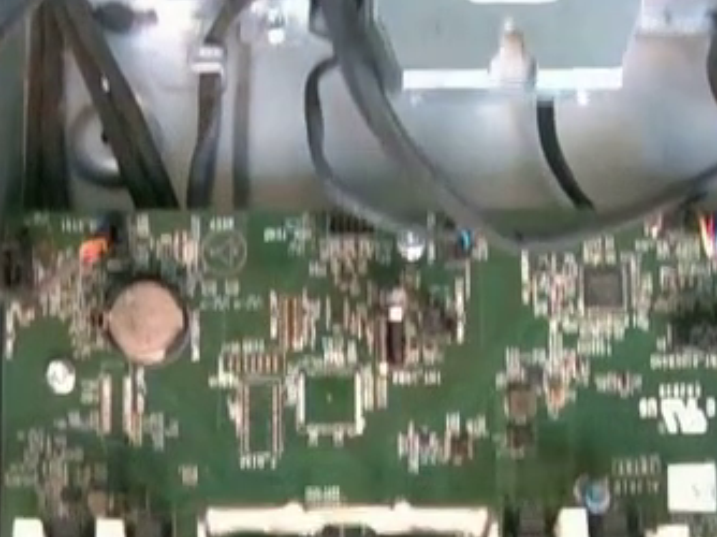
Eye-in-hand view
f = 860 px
Prompt: What is the depth value of the socket at (342, 529)? [centimetres]
Response: The camera is 22.4 centimetres from the socket at (342, 529).

Prompt: I want to know how far point (363, 282) is from the camera. [centimetres]
Response: The camera is 23.1 centimetres from point (363, 282).

Prompt: How far into the scene is the round battery at (144, 321), counting from the camera? [centimetres]
Response: 22.0 centimetres from the camera.

Prompt: Point (269, 243) vs point (449, 93), which is nearer the lens?
Response: Point (449, 93) is closest.

Prompt: Identify whichever of point (428, 456) and point (576, 46) lies farther from the camera.
Response: I think point (428, 456).

Prompt: How far back from the lens is point (318, 404)? [centimetres]
Response: 22.6 centimetres from the camera.

Prompt: Tell me how far into the scene point (224, 136) sits, measured from the camera. [centimetres]
Response: The camera is 24.7 centimetres from point (224, 136).

